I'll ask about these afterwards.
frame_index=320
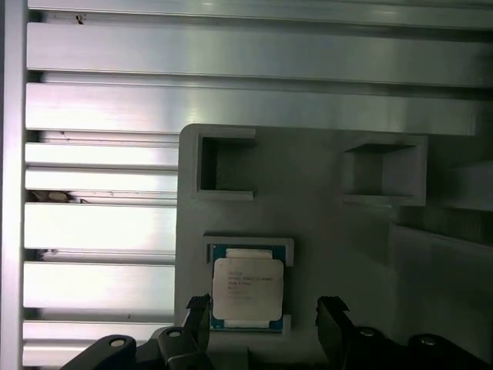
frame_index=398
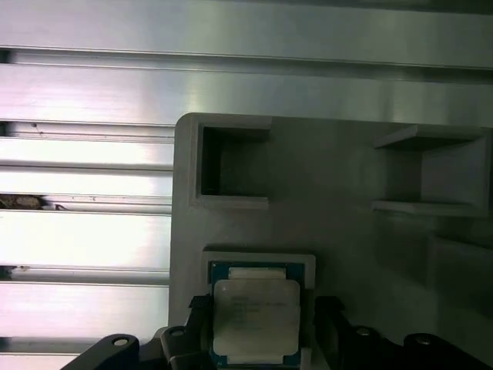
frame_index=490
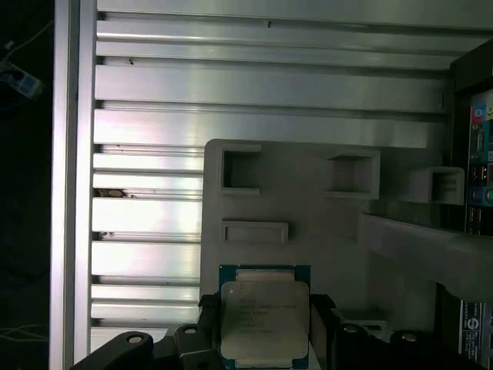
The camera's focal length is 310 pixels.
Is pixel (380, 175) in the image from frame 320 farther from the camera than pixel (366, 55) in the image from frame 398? yes
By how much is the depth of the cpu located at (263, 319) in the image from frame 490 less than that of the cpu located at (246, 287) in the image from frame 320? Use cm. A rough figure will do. 4 cm
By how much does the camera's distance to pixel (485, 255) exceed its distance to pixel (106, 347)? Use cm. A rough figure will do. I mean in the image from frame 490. 4 cm
